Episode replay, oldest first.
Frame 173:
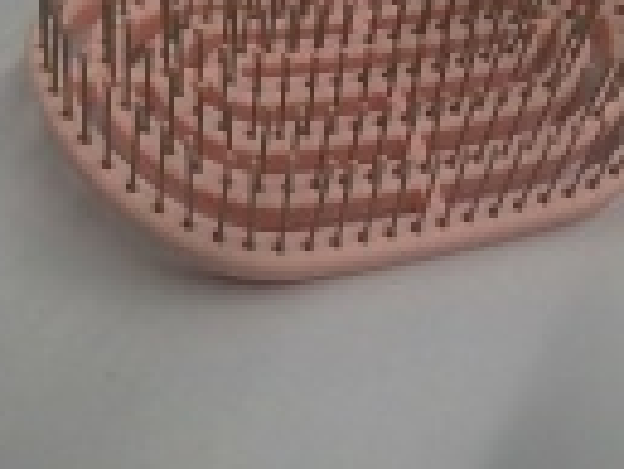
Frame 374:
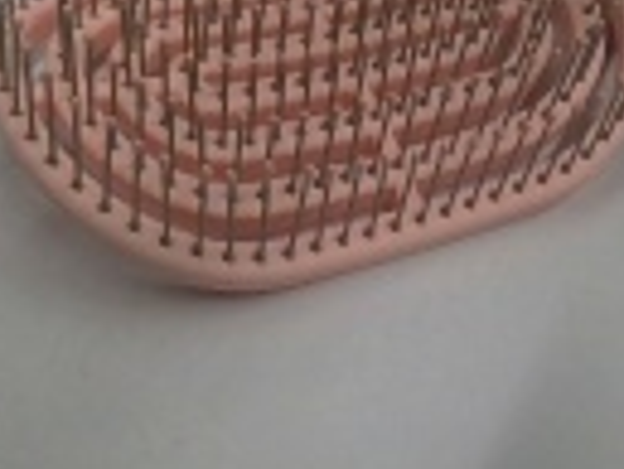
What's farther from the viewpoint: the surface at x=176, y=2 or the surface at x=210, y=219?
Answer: surface at x=176, y=2
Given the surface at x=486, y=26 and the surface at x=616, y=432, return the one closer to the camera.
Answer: surface at x=616, y=432
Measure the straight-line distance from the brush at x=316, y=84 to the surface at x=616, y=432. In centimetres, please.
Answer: 7.8
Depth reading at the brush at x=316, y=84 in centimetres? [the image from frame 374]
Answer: 18.6
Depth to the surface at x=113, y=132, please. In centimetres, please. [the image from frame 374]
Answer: 16.8
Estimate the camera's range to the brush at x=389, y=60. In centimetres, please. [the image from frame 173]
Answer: 19.2
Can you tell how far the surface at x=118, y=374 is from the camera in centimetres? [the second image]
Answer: 16.1
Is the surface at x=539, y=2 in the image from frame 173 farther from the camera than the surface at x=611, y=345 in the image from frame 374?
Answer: yes
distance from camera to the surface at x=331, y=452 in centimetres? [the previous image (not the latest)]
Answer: 15.8
